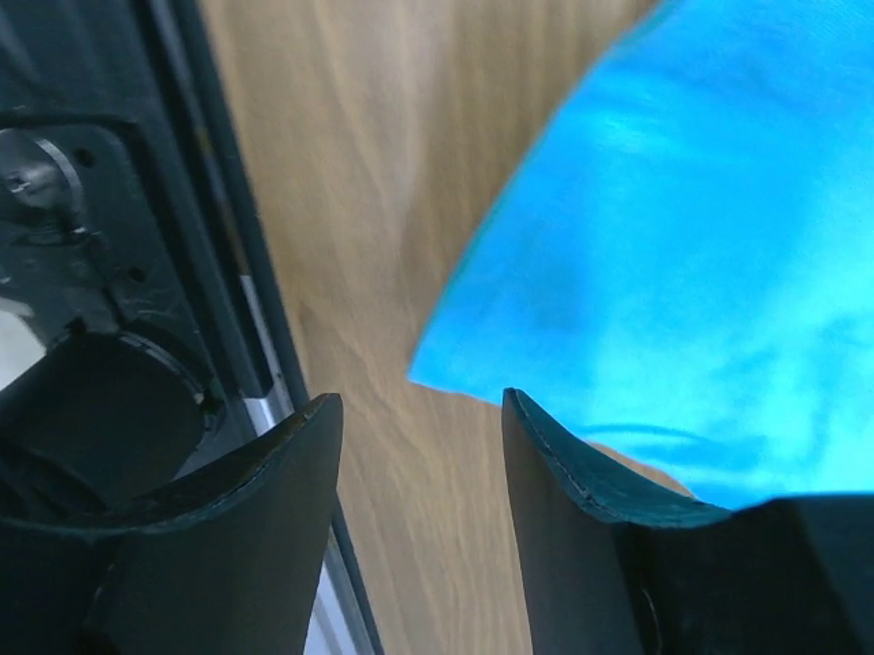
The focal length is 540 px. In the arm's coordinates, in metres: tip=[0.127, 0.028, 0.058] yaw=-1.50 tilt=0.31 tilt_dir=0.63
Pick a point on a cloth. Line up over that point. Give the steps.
Cloth: at (665, 276)
Where the gripper would land: (442, 326)
Gap right in the image ≈ 0.065 m
Gap up in the image ≈ 0.024 m
Image right, in the arm's axes = (cos(yaw), sin(yaw)) = (cos(-1.50), sin(-1.50)) = (0.071, -0.997)
Image up, in the arm's axes = (-sin(yaw), cos(yaw)) = (0.997, 0.071)
Move = gap right * image right + gap up * image up = 0.065 * (0.071, -0.997) + 0.024 * (0.997, 0.071) = (0.029, -0.063) m
Target = tip + move = (0.127, 0.028) + (0.029, -0.063) = (0.156, -0.035) m
Distance to move = sqrt(0.029^2 + (-0.063)^2) = 0.069 m
Lined up before moving (within 0.02 m)? 0.069 >= 0.02, so no
